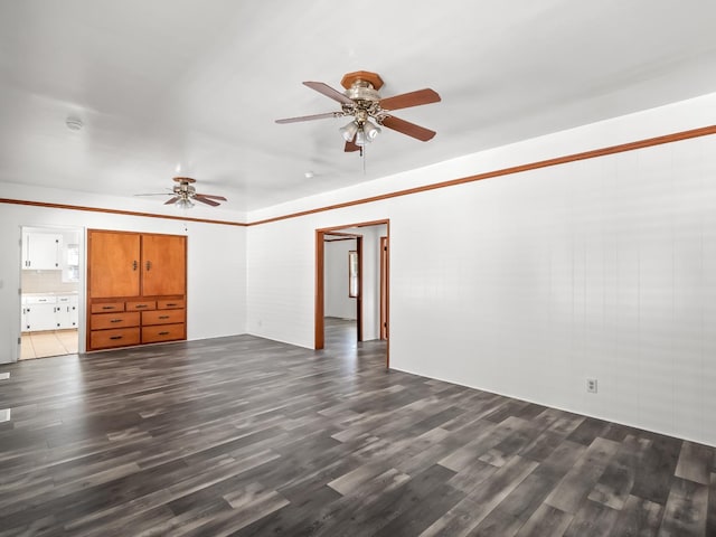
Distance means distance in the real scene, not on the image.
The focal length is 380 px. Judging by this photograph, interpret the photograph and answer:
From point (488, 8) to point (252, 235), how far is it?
23.6 feet

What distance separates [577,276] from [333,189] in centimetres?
401

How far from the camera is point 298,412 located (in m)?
3.70

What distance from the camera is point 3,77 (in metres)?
2.76

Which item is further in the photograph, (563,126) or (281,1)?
(563,126)

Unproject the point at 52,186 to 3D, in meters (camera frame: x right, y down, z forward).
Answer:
(-4.93, -1.32, 6.20)

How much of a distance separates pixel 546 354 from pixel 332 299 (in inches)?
334

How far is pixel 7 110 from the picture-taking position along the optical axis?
3.30 meters

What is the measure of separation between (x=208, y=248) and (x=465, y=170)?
569 cm

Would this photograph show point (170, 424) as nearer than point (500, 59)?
No

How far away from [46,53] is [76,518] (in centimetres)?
281

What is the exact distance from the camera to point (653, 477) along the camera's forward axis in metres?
2.55

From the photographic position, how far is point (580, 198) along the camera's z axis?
146 inches

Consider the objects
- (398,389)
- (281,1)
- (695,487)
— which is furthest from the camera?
(398,389)

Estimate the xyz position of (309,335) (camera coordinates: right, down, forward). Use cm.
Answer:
(-88, 121, 698)

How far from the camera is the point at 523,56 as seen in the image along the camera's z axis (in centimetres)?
252

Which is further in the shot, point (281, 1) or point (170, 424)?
point (170, 424)

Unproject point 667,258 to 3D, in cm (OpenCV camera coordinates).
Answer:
(259, -8, 322)

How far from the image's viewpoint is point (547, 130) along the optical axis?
3.81 m

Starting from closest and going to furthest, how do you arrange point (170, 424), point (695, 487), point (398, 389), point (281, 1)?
point (281, 1)
point (695, 487)
point (170, 424)
point (398, 389)

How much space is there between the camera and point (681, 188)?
3.17 metres

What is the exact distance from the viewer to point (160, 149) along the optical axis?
14.4ft

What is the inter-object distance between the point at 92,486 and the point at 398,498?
1.92m
